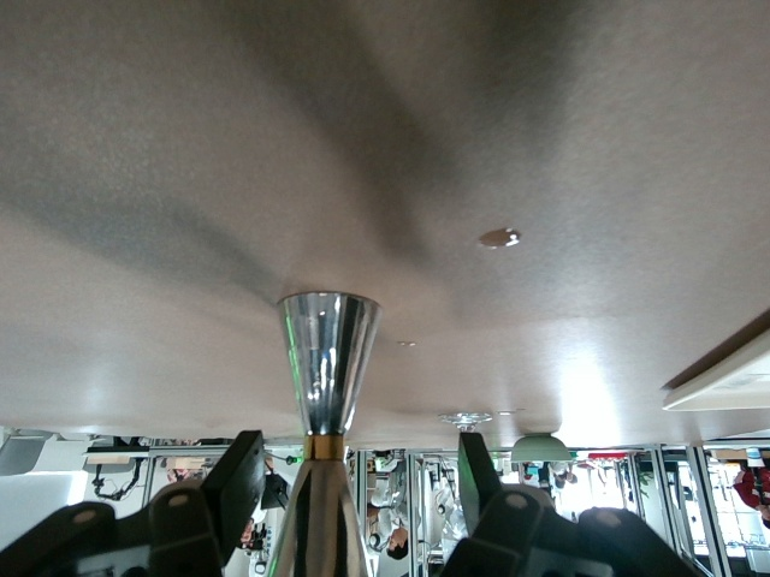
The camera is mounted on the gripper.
To reach the jigger seen at (x=327, y=361), the hand has to go left.
The jigger seen at (x=327, y=361) appears at a camera distance of 171 millimeters.
